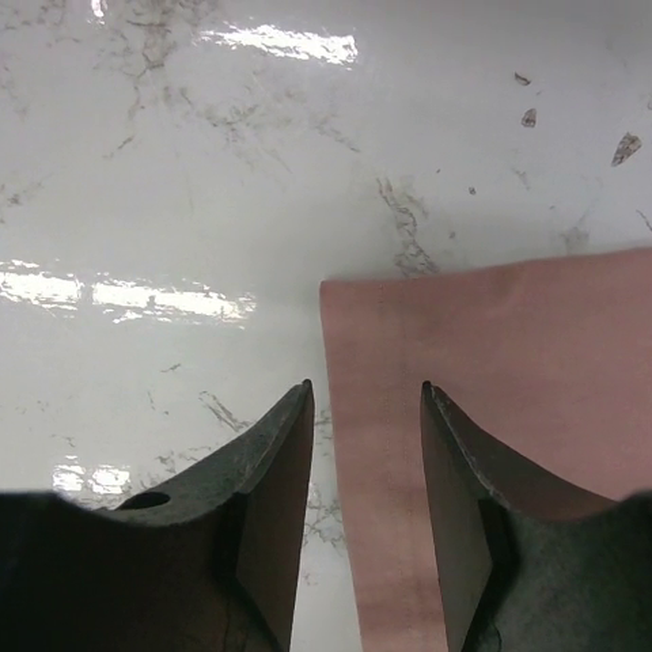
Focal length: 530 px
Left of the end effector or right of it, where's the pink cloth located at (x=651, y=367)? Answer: right
